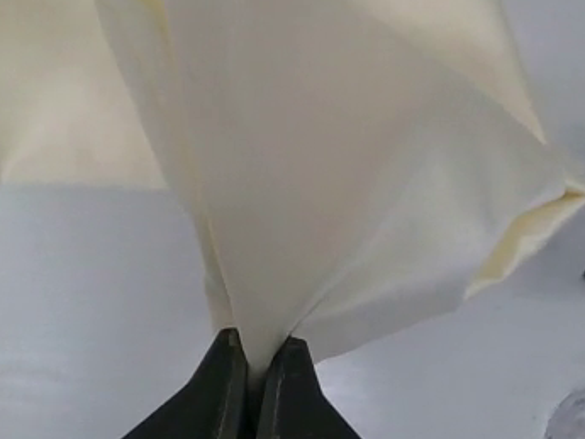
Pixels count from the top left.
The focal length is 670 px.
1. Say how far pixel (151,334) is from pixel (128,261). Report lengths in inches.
about 1.5 inches
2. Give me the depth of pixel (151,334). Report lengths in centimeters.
about 31.1 centimeters
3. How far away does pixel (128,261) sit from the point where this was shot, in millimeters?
about 298 millimeters
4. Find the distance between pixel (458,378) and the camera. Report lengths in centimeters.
about 37.8 centimeters
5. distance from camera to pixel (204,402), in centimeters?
about 10.0 centimeters
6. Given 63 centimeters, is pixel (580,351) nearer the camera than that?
yes
